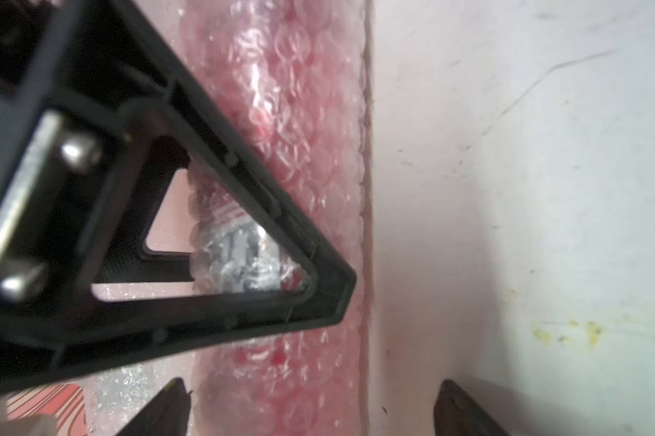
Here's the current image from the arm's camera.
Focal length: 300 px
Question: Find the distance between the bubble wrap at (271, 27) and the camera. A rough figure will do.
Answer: 3 inches.

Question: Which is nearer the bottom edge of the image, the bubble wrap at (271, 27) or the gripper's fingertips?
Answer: The gripper's fingertips.

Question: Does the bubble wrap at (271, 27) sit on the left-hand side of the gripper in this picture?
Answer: Yes.

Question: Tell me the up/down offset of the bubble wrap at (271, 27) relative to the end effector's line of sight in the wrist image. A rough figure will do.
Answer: Up by 4 inches.

